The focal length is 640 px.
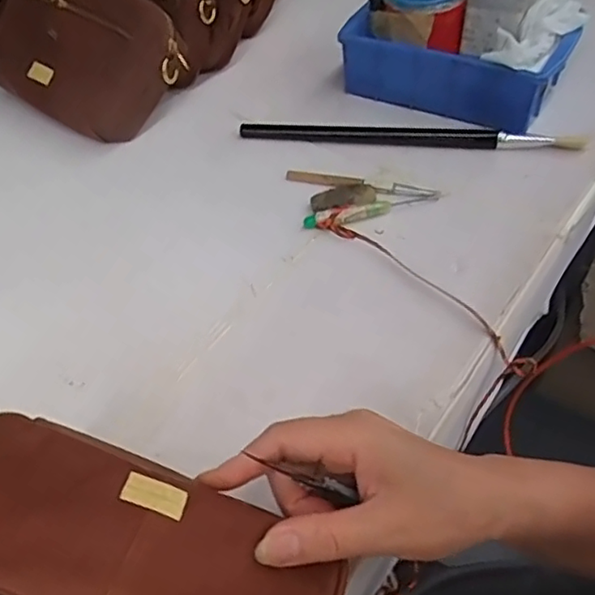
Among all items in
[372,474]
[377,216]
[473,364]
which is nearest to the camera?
[372,474]

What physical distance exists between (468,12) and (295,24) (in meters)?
0.201

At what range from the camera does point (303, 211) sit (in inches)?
20.64

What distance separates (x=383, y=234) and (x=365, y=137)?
12.4cm

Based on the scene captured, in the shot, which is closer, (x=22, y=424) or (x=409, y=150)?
(x=22, y=424)

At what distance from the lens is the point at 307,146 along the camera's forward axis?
1.906 ft

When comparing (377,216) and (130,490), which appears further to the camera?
(377,216)

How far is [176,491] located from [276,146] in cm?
38.3

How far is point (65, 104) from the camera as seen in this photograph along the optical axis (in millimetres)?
597

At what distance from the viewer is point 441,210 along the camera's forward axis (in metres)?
0.497

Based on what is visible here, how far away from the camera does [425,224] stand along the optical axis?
1.620 feet

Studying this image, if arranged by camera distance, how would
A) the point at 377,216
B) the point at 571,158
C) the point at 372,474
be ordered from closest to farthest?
the point at 372,474 < the point at 377,216 < the point at 571,158

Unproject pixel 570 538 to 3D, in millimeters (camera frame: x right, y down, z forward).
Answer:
(137, 121, 323)

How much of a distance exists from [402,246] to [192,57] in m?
0.322

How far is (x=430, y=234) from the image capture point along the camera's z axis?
48.8cm

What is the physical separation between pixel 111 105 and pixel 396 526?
0.457 meters

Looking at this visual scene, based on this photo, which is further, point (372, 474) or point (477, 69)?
point (477, 69)

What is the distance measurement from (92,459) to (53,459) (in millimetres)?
16

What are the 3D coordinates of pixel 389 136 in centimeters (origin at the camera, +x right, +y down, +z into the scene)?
(8.2, -14.4, 56.8)

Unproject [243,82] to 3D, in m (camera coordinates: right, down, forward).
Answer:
(-0.054, -0.216, 0.633)

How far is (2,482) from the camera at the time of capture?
26.4cm

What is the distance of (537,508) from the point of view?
304 mm

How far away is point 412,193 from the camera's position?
51.7 centimetres
